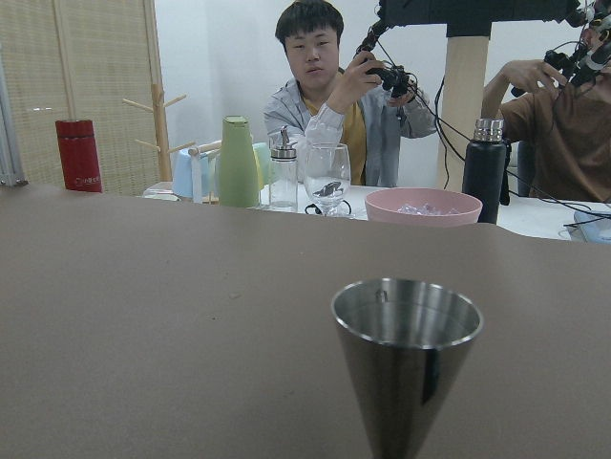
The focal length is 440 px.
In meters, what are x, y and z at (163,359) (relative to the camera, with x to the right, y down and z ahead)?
(-0.101, 0.090, 0.314)

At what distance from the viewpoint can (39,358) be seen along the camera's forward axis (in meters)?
0.314

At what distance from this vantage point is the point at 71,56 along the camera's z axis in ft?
5.126

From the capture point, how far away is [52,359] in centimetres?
31.3

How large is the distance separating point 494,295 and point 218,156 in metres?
0.635

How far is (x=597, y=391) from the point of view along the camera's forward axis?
279 mm

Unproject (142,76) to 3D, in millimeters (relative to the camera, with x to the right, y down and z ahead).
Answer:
(-681, -645, 1850)

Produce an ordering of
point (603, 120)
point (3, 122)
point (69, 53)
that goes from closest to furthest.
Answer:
1. point (3, 122)
2. point (603, 120)
3. point (69, 53)

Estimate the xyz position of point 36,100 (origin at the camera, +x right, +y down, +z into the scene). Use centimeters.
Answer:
(-88.0, -42.8, 144.5)

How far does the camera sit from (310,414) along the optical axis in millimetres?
261

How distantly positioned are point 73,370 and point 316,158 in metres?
0.495

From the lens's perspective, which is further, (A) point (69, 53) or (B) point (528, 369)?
(A) point (69, 53)

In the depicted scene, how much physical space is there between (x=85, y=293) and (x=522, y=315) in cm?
39.0

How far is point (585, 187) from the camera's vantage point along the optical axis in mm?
1390

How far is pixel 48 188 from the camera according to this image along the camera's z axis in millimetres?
825

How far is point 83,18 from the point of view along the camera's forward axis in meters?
1.580

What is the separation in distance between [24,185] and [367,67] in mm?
838

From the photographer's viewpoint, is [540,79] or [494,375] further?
[540,79]

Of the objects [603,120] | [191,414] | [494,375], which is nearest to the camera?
[191,414]

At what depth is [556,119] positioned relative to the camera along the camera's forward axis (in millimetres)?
1402

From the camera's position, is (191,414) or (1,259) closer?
(191,414)

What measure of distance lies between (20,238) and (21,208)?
0.547 feet

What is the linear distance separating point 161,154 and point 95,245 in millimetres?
624
